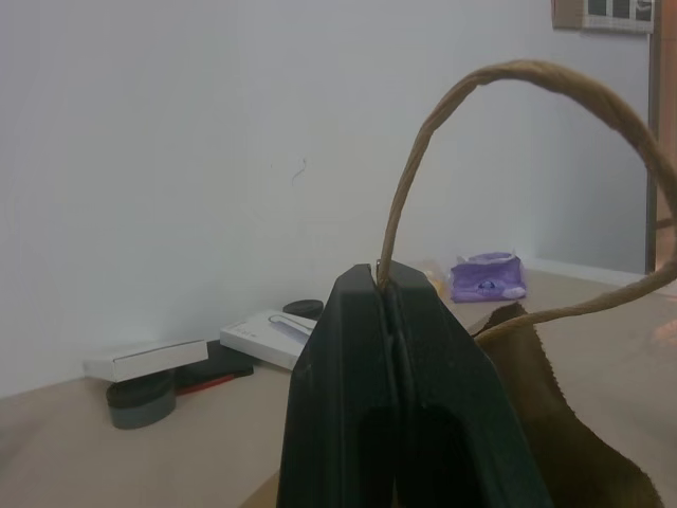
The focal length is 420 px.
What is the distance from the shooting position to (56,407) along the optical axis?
479 mm

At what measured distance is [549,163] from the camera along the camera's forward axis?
87.2cm

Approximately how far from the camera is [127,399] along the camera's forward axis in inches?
16.79

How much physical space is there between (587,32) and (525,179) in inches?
14.59

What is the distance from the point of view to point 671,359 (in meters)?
0.422

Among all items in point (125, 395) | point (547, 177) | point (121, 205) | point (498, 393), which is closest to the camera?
point (498, 393)

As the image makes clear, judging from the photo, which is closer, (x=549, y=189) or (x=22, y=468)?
(x=22, y=468)

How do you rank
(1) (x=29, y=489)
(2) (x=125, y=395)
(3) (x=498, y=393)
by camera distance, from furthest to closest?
(2) (x=125, y=395) → (1) (x=29, y=489) → (3) (x=498, y=393)

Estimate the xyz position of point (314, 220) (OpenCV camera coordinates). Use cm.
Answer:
(-3.7, -5.6, 66.9)

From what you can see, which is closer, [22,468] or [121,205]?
[22,468]

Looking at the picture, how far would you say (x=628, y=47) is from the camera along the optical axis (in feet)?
3.112

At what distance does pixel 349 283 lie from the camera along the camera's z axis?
0.082m

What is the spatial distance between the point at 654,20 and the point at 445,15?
0.630m

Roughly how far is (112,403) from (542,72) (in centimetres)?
49.1

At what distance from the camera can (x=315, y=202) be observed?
66.6cm

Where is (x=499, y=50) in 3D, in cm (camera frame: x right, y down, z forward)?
(31.6, -40.2, 80.6)

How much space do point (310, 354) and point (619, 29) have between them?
122.4 centimetres

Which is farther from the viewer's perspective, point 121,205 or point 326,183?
point 326,183

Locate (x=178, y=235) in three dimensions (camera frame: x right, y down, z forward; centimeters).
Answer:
(-22.3, -2.8, 58.0)

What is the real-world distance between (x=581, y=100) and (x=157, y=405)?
47.0cm

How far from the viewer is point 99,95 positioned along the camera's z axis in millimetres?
523

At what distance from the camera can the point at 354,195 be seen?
694 mm

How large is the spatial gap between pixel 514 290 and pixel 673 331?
20.8 cm
